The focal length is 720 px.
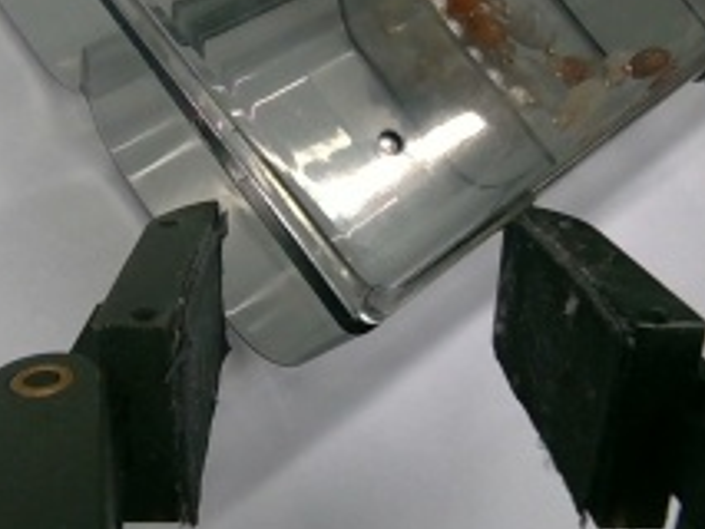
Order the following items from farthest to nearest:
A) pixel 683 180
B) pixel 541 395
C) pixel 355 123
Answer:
pixel 683 180
pixel 355 123
pixel 541 395

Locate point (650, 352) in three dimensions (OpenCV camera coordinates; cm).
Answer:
(2.8, 0.8, 7.1)

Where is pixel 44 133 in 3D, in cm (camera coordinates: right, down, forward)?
(-5.8, -2.5, 13.0)

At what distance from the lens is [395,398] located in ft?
0.46

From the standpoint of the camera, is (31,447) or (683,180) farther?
(683,180)

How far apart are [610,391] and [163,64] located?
67 mm

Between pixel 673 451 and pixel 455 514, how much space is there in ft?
0.23

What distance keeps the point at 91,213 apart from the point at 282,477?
0.06 metres

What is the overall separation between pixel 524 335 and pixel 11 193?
0.301 ft

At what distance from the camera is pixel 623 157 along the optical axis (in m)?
0.18

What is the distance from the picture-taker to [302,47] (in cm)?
15.3

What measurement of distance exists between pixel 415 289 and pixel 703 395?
1.51 inches

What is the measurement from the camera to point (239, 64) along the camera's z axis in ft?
0.48

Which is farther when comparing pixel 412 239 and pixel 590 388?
pixel 412 239

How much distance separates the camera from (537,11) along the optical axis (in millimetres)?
180

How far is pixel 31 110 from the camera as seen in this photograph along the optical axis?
130 millimetres

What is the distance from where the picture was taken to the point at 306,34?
0.15 m

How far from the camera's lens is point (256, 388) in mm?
131

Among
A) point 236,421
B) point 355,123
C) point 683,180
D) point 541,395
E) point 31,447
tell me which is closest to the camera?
point 31,447

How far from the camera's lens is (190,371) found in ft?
0.26

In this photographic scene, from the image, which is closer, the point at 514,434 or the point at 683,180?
the point at 514,434

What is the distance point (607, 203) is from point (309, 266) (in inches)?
4.17

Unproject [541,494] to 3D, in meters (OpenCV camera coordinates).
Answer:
(0.037, 0.045, 0.146)
